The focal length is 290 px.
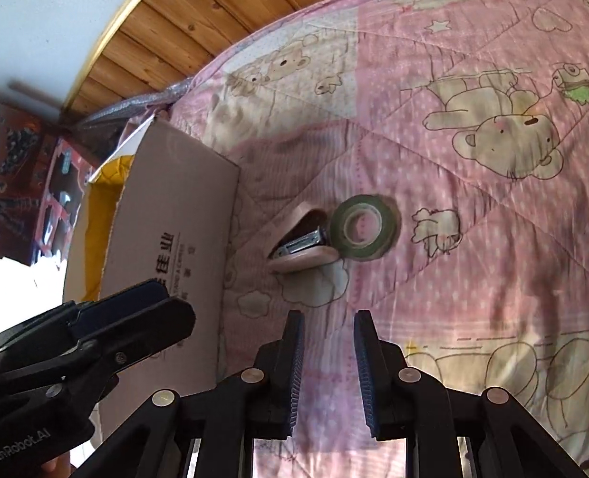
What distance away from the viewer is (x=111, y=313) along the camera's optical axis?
0.128 m

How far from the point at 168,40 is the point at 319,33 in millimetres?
293

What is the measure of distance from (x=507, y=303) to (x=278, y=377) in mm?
142

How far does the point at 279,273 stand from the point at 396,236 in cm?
10.3

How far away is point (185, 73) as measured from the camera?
502 millimetres

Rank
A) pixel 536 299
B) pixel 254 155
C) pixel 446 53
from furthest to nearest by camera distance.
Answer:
pixel 254 155, pixel 446 53, pixel 536 299

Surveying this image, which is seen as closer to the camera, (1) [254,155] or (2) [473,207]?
(2) [473,207]

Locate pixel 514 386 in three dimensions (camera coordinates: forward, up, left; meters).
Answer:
(0.119, -0.087, -0.126)

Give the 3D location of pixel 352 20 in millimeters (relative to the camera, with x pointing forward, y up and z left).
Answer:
(299, 286, -68)

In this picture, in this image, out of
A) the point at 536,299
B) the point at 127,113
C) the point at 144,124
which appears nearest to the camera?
the point at 536,299

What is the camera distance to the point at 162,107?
55.7 cm

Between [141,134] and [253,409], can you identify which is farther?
[141,134]

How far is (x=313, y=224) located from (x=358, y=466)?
18.6cm

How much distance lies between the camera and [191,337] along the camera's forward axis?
243 millimetres

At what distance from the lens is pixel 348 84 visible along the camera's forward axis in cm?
26.4

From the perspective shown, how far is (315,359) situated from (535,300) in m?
0.157

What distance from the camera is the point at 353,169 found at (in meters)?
0.230

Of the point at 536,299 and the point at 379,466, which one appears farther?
the point at 379,466

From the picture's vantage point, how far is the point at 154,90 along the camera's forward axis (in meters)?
0.545

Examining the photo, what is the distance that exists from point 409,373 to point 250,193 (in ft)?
0.825

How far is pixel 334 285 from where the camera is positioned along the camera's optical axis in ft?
0.697

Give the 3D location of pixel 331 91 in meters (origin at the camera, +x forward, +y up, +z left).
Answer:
(0.276, 0.154, -0.035)

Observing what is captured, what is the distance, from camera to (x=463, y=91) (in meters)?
0.189
